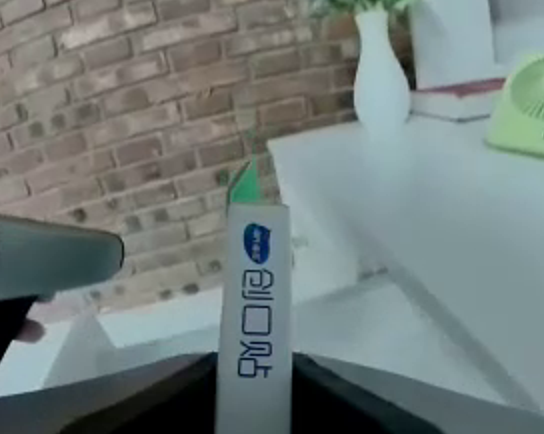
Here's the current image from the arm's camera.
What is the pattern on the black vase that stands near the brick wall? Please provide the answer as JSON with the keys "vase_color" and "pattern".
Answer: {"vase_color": "white, not black", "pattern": "none visible"}
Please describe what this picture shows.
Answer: A narrow white box with dark blue lettering and a green flap is held upright in front of the camera, with a brick wall, a white surface, and a white vase of greenery behind it.
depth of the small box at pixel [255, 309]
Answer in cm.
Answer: Along the camera's viewing axis, the small box at pixel [255, 309] is 10 cm out.
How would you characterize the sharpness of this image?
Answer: Rather soft and slightly blurry
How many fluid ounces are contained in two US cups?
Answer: 16 US fluid ounces
